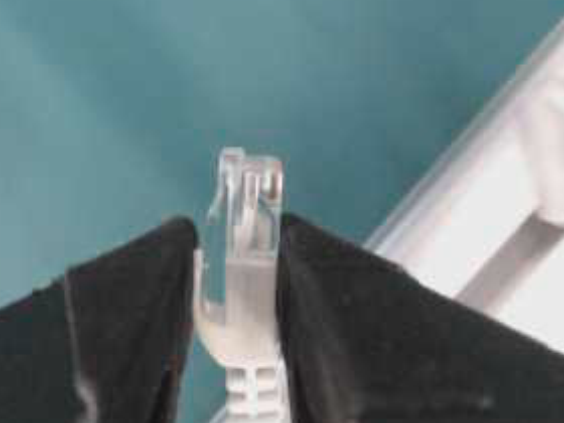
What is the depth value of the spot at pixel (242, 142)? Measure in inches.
Its depth is about 8.6 in.
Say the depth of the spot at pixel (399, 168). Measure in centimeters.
22.0 cm from the camera.
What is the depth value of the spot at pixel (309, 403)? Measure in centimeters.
Maybe 12.7 cm.
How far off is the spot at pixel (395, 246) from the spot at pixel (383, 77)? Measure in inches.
About 1.1 in, straight-line.
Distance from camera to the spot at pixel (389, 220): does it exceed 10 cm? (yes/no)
yes
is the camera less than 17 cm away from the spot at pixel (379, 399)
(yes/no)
yes
